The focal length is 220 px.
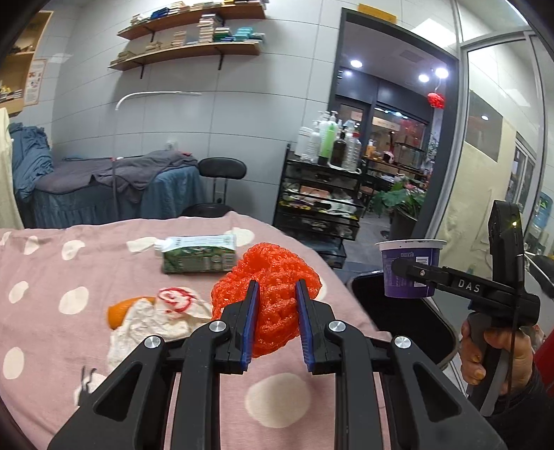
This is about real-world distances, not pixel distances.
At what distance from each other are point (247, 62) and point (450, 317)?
88.40 inches

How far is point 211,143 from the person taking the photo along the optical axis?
4.395 feet

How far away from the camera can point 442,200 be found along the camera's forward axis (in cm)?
128.3

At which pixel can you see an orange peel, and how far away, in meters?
[119, 308], 0.205 meters

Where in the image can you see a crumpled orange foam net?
(268,276)

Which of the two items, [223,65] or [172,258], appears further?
[223,65]

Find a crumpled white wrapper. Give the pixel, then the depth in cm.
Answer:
(161, 313), 22.4 cm

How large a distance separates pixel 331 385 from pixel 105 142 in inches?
85.40

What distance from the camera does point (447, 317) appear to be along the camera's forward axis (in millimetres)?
1080

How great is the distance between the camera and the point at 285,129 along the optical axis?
127.0 cm

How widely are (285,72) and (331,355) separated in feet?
4.780

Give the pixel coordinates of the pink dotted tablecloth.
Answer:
(66, 276)

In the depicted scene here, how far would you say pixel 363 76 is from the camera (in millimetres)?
3403

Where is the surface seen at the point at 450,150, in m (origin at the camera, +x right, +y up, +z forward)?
(1.281, 0.565, 1.146)

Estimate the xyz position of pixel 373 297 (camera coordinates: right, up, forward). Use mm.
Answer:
(263, -194, 524)

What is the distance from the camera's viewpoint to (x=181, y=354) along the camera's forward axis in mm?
63

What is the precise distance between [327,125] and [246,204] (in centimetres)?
76.6

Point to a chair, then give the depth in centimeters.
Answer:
(221, 171), 128.1 centimeters

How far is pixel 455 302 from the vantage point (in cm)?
123.7

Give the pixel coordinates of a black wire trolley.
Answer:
[319,206]

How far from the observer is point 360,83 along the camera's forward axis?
3483 mm

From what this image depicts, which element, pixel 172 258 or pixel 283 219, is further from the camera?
pixel 283 219

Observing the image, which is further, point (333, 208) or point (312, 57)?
point (312, 57)
